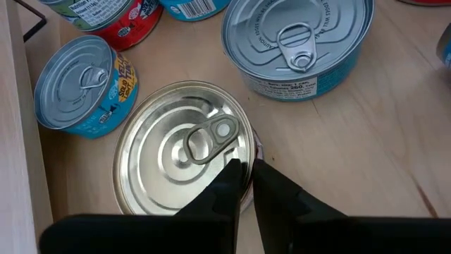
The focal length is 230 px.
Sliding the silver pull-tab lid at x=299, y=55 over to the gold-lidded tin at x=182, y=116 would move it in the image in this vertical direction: down.
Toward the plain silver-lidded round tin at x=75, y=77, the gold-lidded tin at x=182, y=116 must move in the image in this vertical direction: up.
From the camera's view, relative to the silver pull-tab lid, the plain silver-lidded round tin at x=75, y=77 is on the left.
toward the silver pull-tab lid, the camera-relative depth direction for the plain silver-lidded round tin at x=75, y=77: closer
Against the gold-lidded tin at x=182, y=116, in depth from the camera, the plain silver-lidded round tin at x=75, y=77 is farther.
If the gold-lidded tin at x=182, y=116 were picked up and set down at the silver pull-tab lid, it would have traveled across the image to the right.
